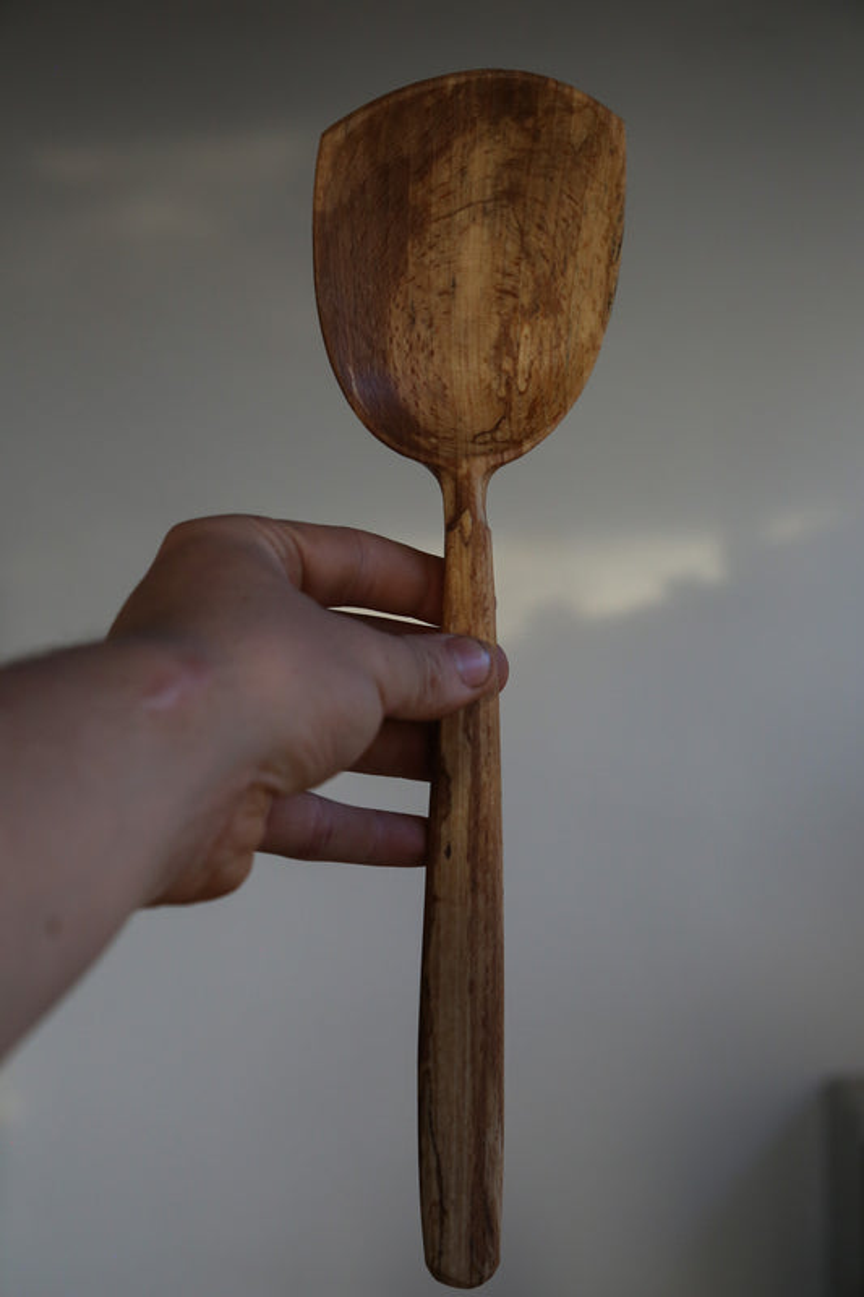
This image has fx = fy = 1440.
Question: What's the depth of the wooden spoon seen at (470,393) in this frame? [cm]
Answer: 36.9

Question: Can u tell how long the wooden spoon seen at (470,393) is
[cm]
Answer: 30.5

